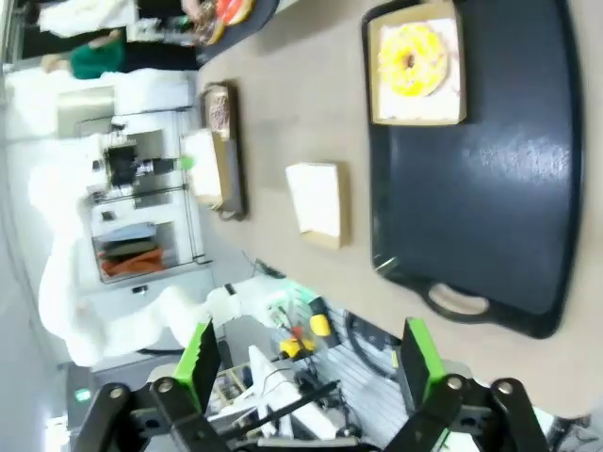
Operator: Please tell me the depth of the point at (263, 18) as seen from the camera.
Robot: approximately 44.2 cm
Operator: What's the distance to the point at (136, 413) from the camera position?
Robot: approximately 8.3 cm
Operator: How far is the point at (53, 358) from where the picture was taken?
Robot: approximately 357.1 cm
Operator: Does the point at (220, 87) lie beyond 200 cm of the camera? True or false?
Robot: false
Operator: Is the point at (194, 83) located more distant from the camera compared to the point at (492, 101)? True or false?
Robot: true
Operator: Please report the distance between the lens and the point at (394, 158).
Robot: approximately 44.9 cm
